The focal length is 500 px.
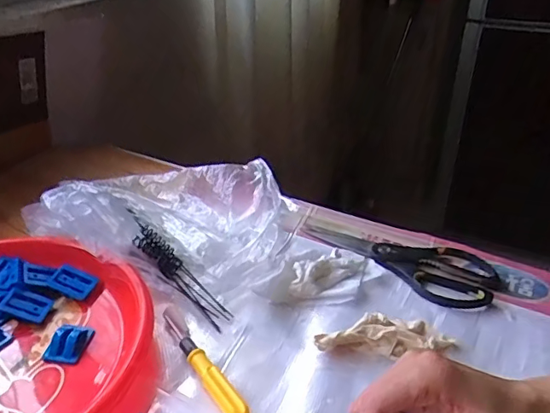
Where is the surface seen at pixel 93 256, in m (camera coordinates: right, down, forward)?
(-0.197, 0.054, 0.536)

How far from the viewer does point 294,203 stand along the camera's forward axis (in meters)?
0.69

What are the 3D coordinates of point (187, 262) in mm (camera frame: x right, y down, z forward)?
(-98, 62, 557)

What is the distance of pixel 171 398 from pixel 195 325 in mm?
90

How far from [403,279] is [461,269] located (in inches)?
2.75

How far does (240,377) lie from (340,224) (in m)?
0.27

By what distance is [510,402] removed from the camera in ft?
1.04

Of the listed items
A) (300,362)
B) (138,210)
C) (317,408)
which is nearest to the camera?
(317,408)

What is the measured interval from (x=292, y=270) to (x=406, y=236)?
0.17 m

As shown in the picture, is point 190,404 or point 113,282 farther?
point 113,282

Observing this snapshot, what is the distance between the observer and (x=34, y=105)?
77.9 cm

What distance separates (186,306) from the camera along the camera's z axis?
1.681 ft

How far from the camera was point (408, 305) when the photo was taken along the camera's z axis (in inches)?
20.67

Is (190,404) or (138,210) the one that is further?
(138,210)

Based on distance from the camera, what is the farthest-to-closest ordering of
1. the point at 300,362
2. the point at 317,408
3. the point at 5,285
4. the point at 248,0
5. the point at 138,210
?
the point at 248,0 → the point at 138,210 → the point at 5,285 → the point at 300,362 → the point at 317,408

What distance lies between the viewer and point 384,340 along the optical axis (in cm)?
45.9

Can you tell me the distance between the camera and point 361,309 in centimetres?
51.5

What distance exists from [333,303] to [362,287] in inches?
1.78

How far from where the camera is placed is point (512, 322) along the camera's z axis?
513mm

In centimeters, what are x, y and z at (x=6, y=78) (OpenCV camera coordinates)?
(-40.3, -19.3, 73.3)

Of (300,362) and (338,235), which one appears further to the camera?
(338,235)

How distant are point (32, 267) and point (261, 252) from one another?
25.4 centimetres

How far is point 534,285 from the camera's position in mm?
560
